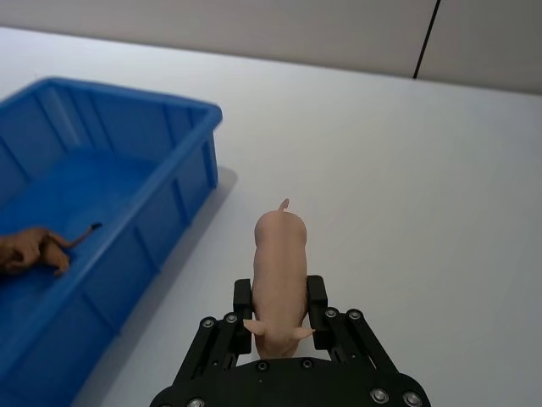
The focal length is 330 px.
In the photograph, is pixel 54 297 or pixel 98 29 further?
pixel 98 29

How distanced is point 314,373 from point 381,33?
18.00 inches

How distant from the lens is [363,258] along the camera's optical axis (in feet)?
0.828

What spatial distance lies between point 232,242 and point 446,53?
1.272ft

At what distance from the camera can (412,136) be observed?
36.5 cm

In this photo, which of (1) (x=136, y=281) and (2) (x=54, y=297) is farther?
(1) (x=136, y=281)

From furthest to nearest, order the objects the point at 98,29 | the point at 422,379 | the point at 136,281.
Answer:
the point at 98,29
the point at 136,281
the point at 422,379

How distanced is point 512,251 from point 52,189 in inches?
15.31

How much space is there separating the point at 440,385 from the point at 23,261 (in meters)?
0.265

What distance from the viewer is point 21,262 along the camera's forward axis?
8.14 inches

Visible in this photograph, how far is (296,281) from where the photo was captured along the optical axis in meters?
0.162

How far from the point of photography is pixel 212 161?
28.0cm

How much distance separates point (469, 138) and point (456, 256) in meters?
0.173

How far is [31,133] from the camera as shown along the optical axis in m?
0.292

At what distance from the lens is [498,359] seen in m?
0.201

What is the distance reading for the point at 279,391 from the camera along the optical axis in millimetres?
101

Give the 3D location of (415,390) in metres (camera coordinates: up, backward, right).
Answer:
(-0.056, -0.099, 0.044)

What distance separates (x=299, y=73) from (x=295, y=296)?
0.390m

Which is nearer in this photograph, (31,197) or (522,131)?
(31,197)

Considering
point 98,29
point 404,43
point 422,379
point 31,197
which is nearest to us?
point 422,379

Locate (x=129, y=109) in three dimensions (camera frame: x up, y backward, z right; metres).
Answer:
(0.082, -0.290, -0.123)

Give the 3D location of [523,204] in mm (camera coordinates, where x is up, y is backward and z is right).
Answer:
(-1, -293, 225)

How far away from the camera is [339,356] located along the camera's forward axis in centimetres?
13.3
